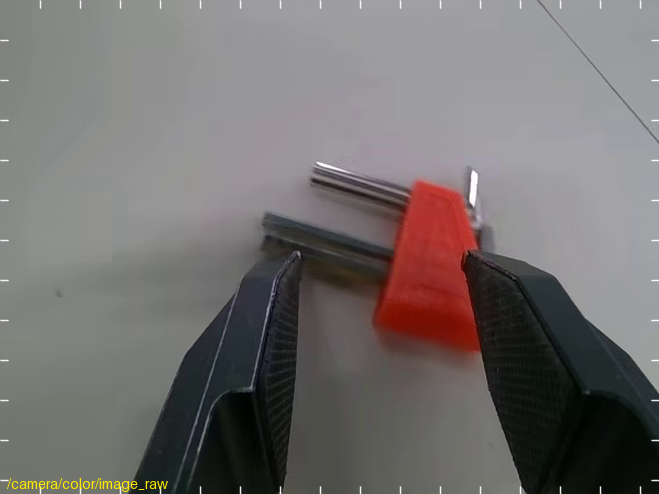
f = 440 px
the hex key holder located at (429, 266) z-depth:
11 centimeters
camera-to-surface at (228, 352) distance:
6 centimeters
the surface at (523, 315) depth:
7 centimeters
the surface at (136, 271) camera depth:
11 centimeters
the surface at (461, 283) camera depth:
11 centimeters
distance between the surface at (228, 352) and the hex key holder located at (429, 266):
6 centimeters
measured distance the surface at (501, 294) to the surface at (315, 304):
5 centimeters
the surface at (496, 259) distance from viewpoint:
9 centimeters
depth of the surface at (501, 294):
8 centimeters
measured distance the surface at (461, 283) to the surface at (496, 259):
2 centimeters
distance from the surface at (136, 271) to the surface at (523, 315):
9 centimeters
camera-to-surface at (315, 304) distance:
11 centimeters
